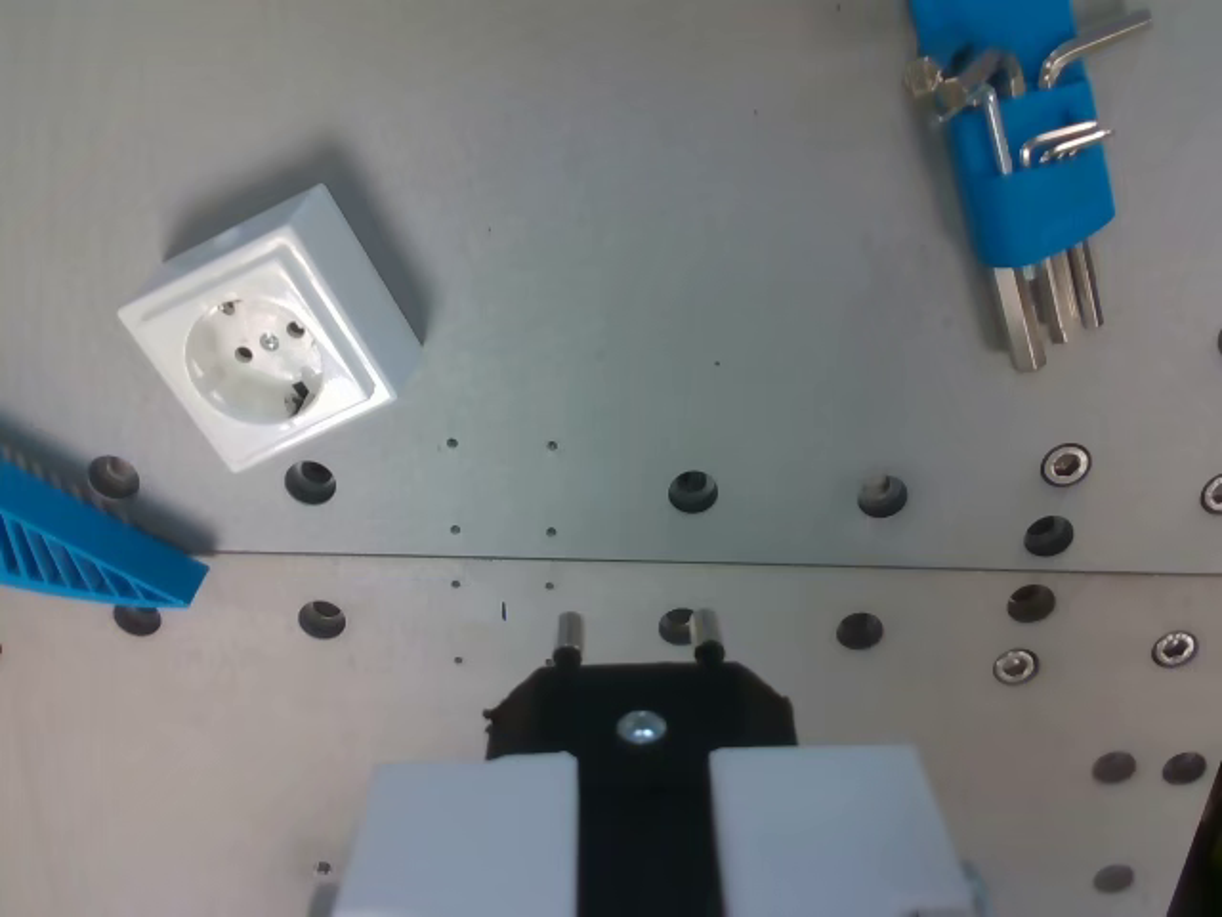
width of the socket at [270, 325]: 3 in
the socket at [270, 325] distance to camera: 14 in
